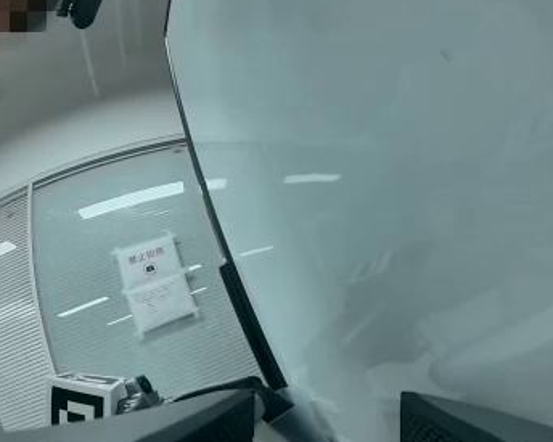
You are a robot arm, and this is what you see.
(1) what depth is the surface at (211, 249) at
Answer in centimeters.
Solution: 140
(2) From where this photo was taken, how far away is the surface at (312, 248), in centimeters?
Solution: 14
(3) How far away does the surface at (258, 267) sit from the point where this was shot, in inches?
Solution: 9
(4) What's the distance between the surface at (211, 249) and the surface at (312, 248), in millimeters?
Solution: 1323
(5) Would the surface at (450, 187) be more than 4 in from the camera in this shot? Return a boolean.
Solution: False
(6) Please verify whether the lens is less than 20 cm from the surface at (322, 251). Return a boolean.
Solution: True
